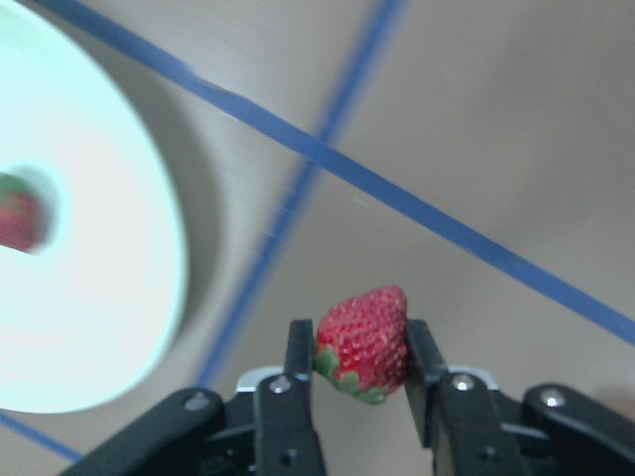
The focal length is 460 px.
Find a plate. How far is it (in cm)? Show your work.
Location: (91, 302)
Endpoints: (93, 60), (93, 406)
Size in the image = 406 − 60 = 346 px
True size ≈ 19.0 cm
Distance = focal length × true size ÷ size in the image = 460 × 19.0 ÷ 346 = 25.3 cm
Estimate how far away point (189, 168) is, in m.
0.234
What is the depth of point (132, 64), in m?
0.225
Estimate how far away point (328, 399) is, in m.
0.260
